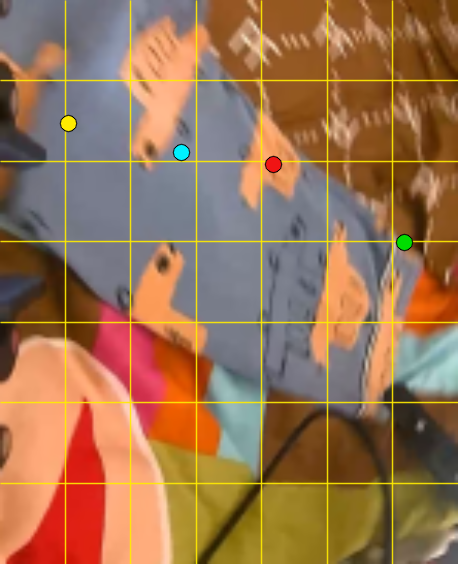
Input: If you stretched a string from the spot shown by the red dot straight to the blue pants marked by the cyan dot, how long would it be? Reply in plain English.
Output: A straight line from the spot shown by the red dot to the blue pants marked by the cyan dot would be 3.1 inches long.
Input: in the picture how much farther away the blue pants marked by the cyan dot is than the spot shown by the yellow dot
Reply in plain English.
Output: The depth gap between the spot shown by the yellow dot and the farther blue pants marked by the cyan dot is 1.8 inches.
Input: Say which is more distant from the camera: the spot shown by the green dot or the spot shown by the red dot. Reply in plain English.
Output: Looking at the spot shown by the green dot and the spot shown by the red dot, the one further back is the spot shown by the green dot.
